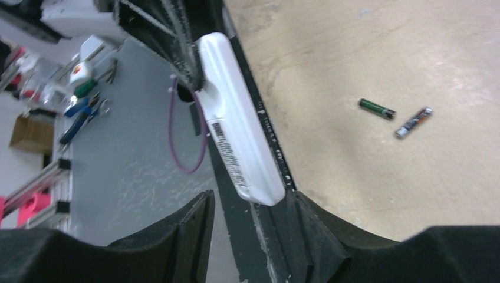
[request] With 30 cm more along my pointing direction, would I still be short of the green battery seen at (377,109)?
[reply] no
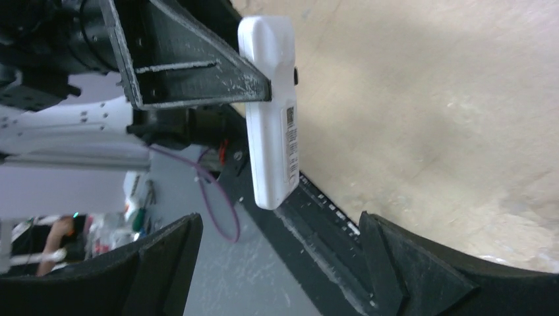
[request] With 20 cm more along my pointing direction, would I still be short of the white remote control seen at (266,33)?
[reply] no
